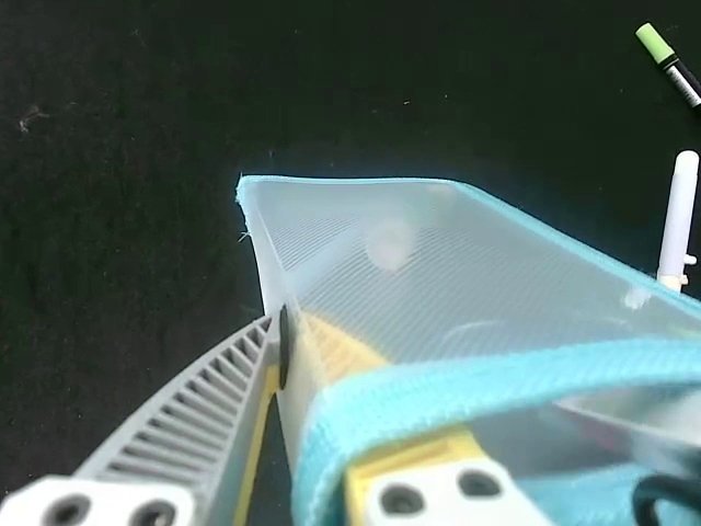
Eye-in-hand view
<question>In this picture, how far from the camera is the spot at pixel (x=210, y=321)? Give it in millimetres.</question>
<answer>About 297 mm</answer>
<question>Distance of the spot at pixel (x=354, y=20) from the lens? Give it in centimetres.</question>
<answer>About 34.4 cm</answer>
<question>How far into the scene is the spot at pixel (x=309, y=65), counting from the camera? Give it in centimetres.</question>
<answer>About 33.6 cm</answer>
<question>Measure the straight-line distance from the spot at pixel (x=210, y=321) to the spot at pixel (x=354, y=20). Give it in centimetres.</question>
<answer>About 22.4 cm</answer>
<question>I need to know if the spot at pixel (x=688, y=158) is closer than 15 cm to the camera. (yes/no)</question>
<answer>No</answer>
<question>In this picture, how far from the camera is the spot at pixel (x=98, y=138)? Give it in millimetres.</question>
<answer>About 325 mm</answer>
